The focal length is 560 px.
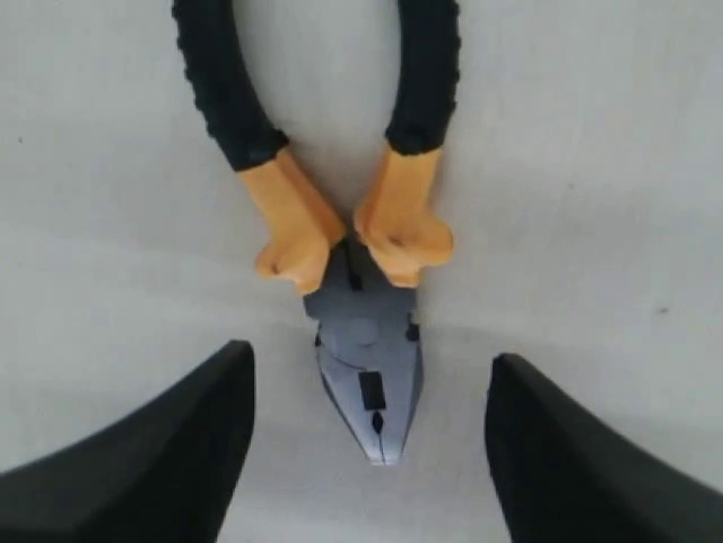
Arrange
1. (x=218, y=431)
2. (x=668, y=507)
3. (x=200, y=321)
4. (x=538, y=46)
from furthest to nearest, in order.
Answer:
(x=200, y=321) > (x=538, y=46) > (x=218, y=431) > (x=668, y=507)

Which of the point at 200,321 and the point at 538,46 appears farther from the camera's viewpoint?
the point at 200,321

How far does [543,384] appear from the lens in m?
0.102

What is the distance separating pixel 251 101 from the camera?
114 millimetres

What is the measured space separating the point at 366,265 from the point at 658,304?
0.253 feet

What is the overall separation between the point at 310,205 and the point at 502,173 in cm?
4.6

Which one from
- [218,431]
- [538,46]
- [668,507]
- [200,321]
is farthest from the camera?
[200,321]

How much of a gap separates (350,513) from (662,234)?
11.6 centimetres

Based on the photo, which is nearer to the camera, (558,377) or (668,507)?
(668,507)

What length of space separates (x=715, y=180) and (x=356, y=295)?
8.8 cm

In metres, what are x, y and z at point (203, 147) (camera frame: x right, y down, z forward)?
(-0.036, -0.023, 0.128)

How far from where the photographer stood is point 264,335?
145 mm

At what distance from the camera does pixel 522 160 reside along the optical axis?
13.0 cm

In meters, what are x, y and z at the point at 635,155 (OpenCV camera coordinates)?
(0.064, -0.022, 0.130)

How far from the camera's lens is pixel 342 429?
156mm

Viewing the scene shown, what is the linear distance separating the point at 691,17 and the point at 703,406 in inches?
3.99

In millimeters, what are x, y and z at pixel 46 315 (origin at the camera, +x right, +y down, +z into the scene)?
(-80, 17, 143)

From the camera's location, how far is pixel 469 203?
13.3 centimetres

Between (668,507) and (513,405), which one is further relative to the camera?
(513,405)

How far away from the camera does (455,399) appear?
0.153 meters

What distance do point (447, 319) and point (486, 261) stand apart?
0.018 metres

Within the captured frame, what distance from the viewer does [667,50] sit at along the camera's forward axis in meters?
0.122

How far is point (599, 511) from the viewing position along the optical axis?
6.9 cm
